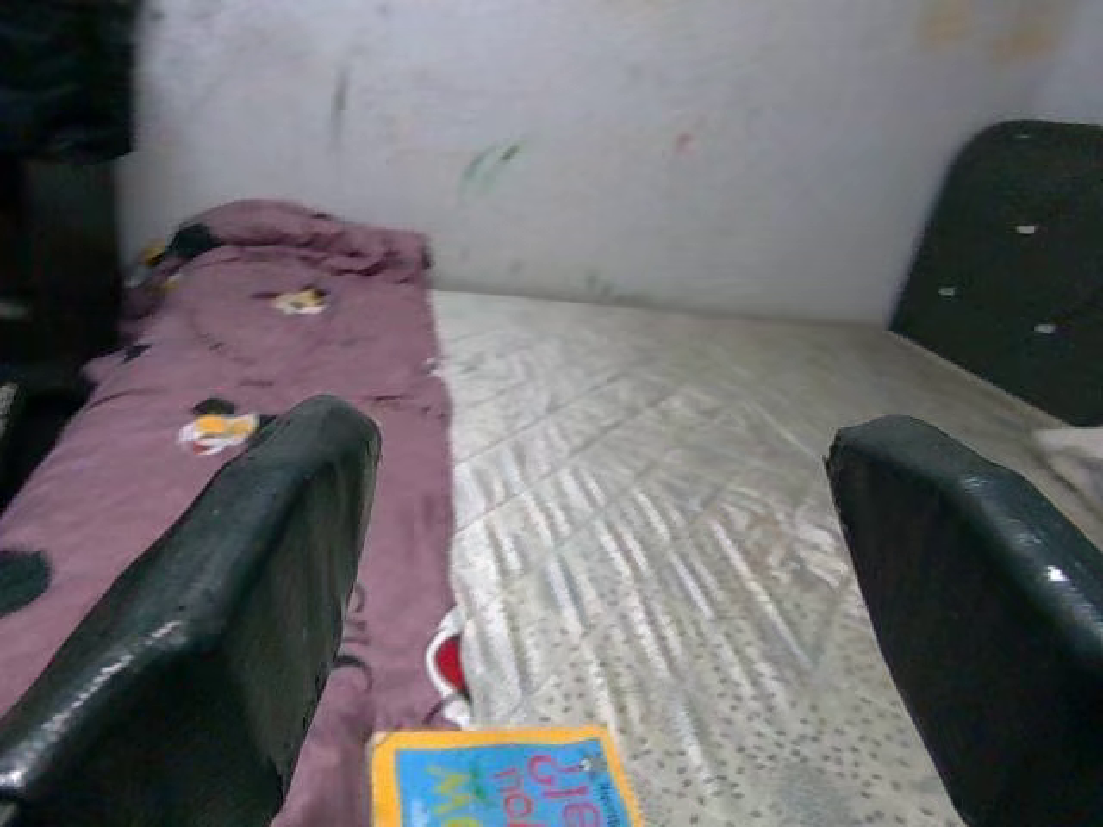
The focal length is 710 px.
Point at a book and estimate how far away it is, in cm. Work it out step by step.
Pixel: (502, 781)
Endpoints: (371, 776), (626, 776)
Size in pixels = 626 − 371 = 255 px
Real size ≈ 18.2 cm
Distance from the camera = focal length × real size ÷ size in pixels = 710 × 18.2 ÷ 255 = 50.7 cm
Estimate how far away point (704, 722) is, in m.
0.57
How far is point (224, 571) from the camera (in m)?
0.06
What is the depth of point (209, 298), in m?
1.14
